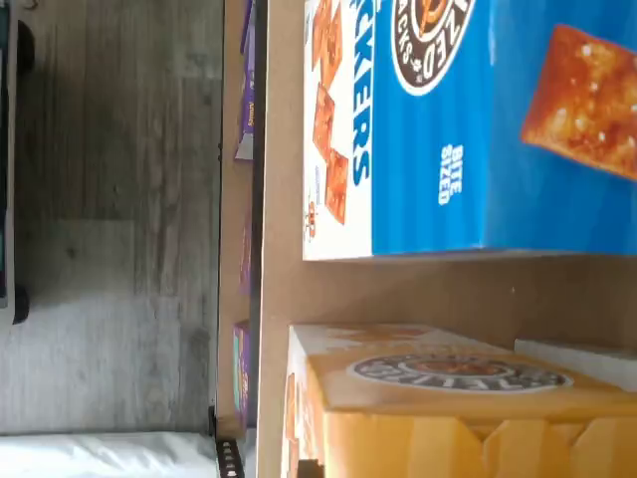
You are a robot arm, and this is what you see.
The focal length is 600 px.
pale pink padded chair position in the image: Can't see any pale pink padded chair
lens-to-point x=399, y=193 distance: 171 millimetres
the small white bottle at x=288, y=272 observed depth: Not in view
